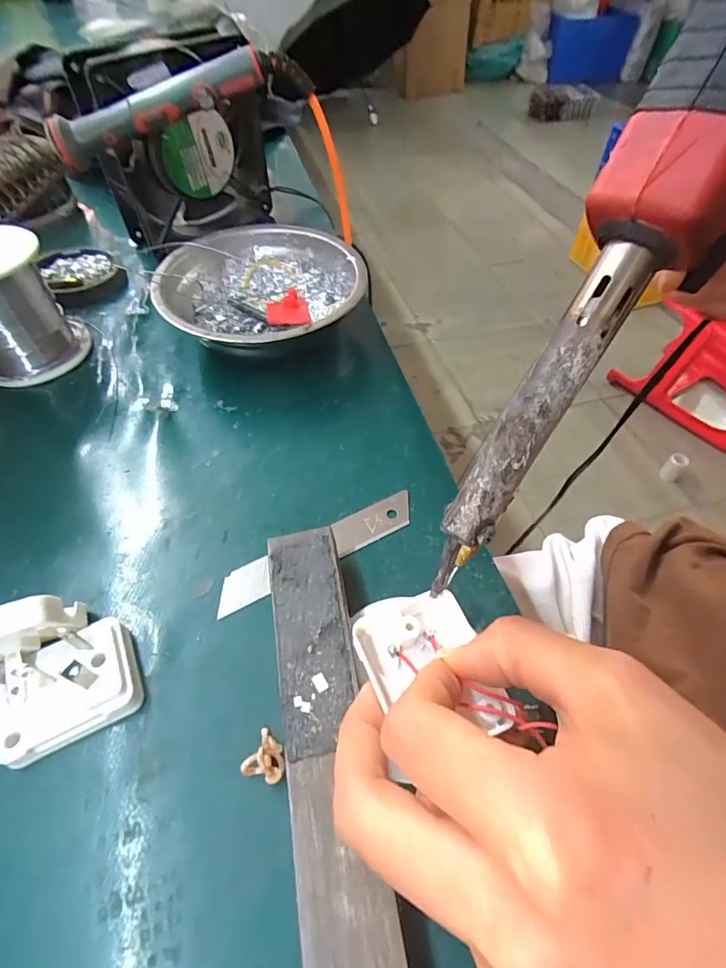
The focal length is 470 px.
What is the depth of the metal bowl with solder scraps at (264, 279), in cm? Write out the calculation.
Edge pixels: (150, 298), (367, 279)
Actual size across the view ≈ 14.5 cm
Apparent size = √((367 - 150)² + (298 - 279)²) = 218 px
Distance = focal length · actual size / apparent size = 470 · 14.5 / 218 = 31.3 cm
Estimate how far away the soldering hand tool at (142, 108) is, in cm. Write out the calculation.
Edge pixels: (56, 147), (265, 71)
Actual size across the view ≈ 14.2 cm
Apparent size = √((265 - 56)² + (147 - 71)²) = 222 px
Distance = focal length · actual size / apparent size = 470 · 14.2 / 222 = 30.1 cm
